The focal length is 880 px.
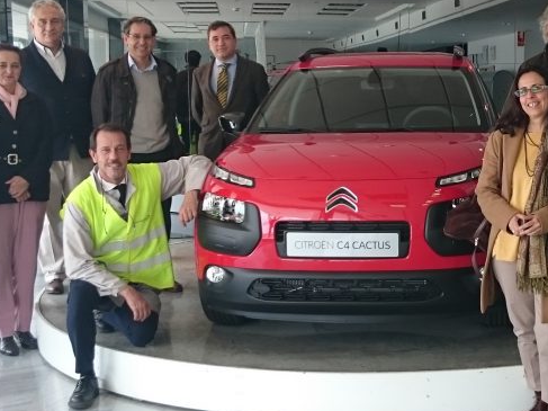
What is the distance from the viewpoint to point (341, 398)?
3.36 m

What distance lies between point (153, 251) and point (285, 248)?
0.68 meters

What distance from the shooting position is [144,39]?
4.79 m

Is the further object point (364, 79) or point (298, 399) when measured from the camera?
point (364, 79)

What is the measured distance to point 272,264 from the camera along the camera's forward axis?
3.44 meters

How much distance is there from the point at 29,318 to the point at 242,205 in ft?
5.24

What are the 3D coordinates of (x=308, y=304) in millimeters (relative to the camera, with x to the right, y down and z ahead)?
(136, 378, 3413)

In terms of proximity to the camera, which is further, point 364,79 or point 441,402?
point 364,79

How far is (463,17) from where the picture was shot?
10.6 metres

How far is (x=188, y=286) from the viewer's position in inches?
191

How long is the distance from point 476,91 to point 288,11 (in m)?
7.11

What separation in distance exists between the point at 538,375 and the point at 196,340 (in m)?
1.45

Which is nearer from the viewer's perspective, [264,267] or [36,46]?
[264,267]

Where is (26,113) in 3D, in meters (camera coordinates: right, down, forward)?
(-1.15, -0.44, 4.37)

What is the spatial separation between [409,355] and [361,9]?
8.55 metres

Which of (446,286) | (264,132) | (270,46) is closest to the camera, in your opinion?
(446,286)

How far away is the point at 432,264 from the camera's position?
3.28 metres

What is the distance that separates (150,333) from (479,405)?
4.56 ft

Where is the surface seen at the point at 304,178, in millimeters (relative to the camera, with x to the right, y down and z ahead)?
(121, -107, 3498)

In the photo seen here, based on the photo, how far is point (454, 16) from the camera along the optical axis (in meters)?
10.6

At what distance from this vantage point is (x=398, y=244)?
3298mm

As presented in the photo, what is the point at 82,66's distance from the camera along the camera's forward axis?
486 centimetres

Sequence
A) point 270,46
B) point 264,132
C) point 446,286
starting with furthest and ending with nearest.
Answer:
point 270,46 > point 264,132 > point 446,286
